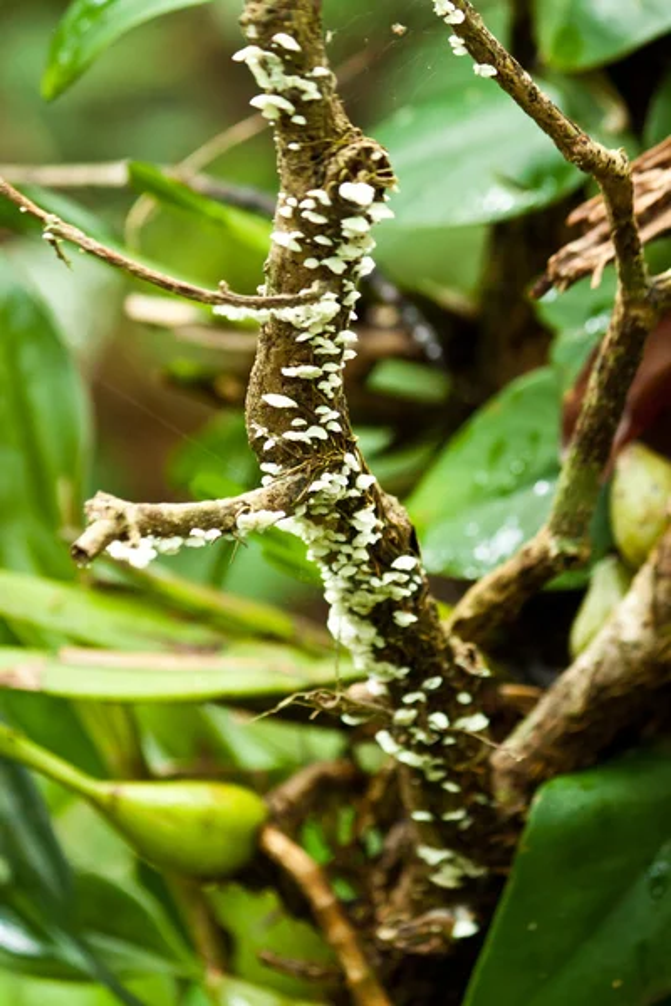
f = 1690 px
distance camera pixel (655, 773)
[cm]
43.3 cm from the camera.
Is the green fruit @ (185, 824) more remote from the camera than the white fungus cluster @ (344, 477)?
Yep.
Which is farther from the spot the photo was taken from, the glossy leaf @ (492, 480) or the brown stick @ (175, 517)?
The glossy leaf, I'd say.
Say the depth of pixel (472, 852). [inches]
The camera is 17.1 in from pixel (472, 852).
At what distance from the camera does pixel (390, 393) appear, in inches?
Approximately 22.9 in.
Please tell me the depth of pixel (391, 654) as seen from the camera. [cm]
The depth is 38.9 cm.
